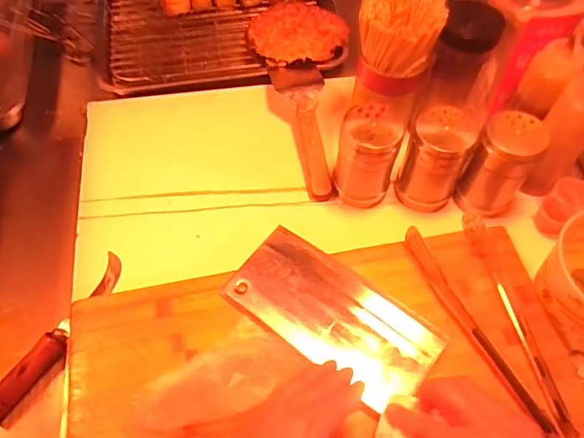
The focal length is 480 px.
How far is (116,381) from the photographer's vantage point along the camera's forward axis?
1.412ft

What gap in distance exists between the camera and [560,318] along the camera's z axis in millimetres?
470

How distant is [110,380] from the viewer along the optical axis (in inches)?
16.95

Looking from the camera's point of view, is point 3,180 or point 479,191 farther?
point 3,180

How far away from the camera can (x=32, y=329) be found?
49.5 centimetres

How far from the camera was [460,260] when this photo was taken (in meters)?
0.497

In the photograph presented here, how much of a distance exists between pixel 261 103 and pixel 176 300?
0.958 ft

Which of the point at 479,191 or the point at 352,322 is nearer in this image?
the point at 352,322

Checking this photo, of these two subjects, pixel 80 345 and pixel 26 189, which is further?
pixel 26 189

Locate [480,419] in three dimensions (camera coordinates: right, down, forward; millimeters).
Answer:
(127, 135, 327)

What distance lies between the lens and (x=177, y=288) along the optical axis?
47.8 centimetres

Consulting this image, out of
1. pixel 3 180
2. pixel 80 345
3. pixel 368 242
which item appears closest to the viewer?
pixel 80 345

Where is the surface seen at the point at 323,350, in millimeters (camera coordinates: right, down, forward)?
(29, 123, 454)

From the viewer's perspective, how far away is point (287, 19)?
65.2 centimetres

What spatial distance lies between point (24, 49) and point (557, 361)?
2.320ft

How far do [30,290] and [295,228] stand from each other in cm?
29.1

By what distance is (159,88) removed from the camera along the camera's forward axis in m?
0.633

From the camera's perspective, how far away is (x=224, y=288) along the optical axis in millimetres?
480

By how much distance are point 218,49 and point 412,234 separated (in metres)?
0.399

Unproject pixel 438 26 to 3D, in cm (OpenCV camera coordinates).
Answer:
(14.0, -18.4, 46.2)

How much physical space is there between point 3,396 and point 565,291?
51.4 centimetres

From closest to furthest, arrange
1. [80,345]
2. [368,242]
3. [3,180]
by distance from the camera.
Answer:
[80,345] < [368,242] < [3,180]

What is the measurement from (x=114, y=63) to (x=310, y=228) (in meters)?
0.367
